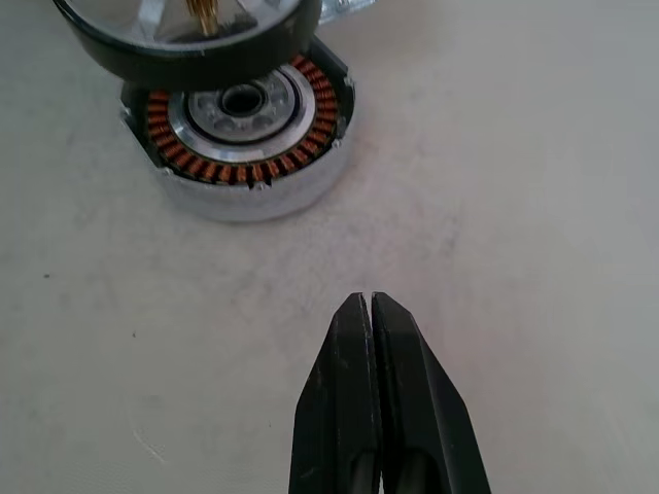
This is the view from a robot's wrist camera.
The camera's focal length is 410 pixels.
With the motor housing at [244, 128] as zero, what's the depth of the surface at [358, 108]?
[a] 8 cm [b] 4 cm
[b] 4 cm
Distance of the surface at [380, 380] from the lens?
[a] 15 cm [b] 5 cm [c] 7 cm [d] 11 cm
[c] 7 cm
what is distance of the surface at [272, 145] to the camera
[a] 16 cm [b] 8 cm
[a] 16 cm
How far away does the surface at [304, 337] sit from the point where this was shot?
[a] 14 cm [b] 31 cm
[a] 14 cm
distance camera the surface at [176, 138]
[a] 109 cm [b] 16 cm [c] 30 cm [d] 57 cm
[b] 16 cm
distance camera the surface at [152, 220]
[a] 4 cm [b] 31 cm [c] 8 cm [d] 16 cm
[d] 16 cm
